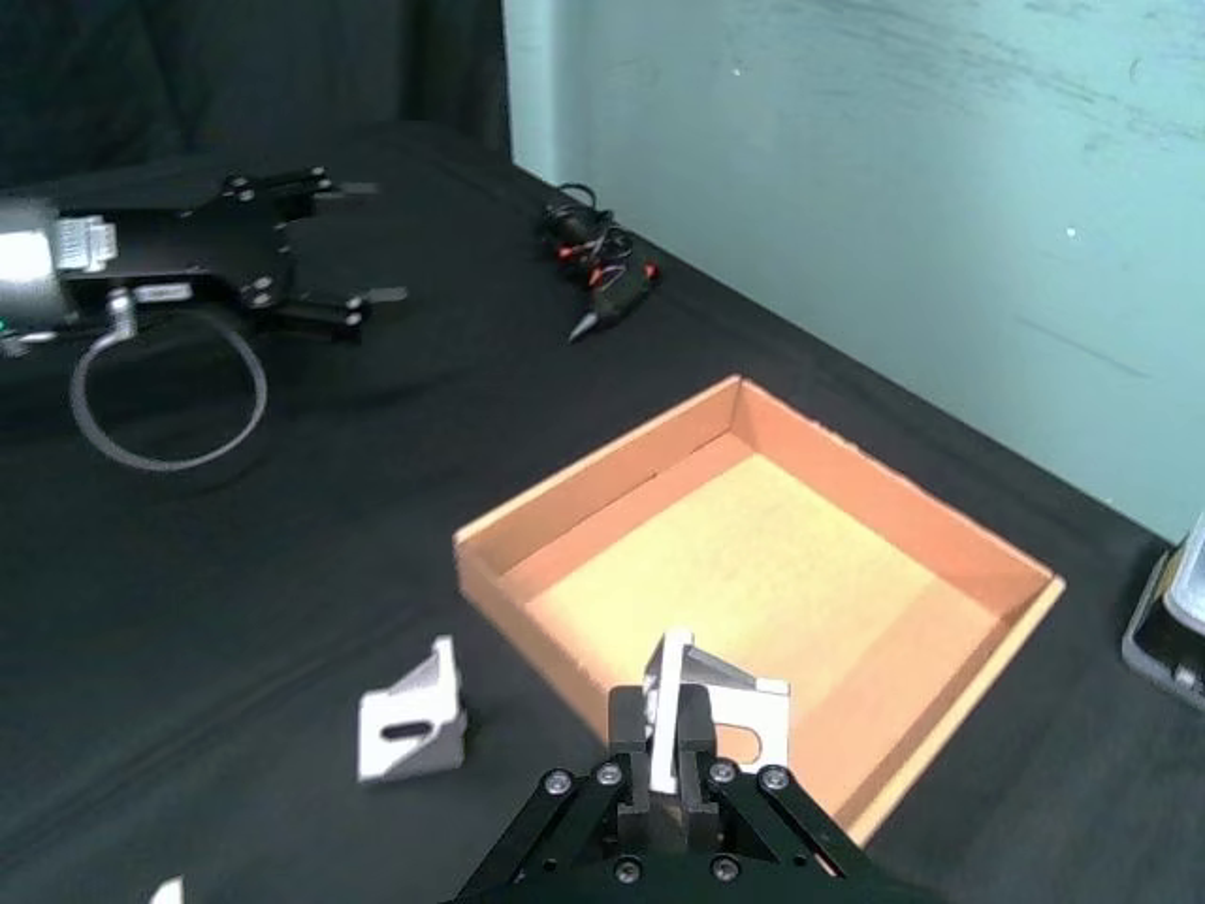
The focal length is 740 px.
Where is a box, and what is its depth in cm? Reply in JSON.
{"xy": [735, 522], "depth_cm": 40.5}
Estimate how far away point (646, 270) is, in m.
0.571
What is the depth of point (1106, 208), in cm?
60.9
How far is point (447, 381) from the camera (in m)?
0.481
